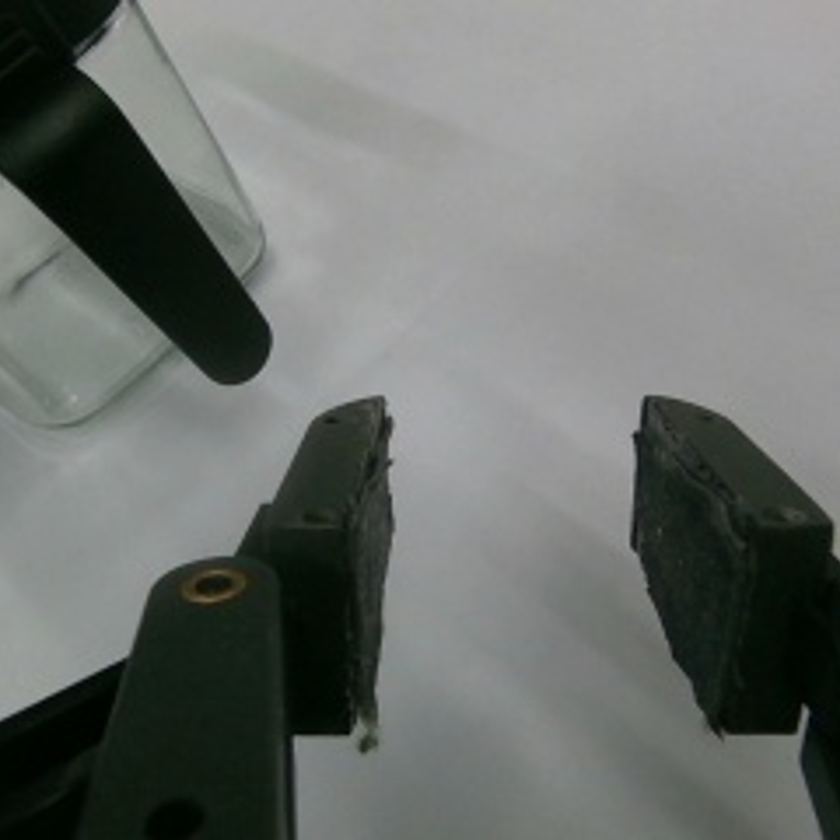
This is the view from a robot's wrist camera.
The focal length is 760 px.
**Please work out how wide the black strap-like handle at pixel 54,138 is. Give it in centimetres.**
1.6 cm

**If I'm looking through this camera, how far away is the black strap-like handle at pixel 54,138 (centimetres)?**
10.3 cm

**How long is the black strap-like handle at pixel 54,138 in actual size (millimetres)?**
55 mm

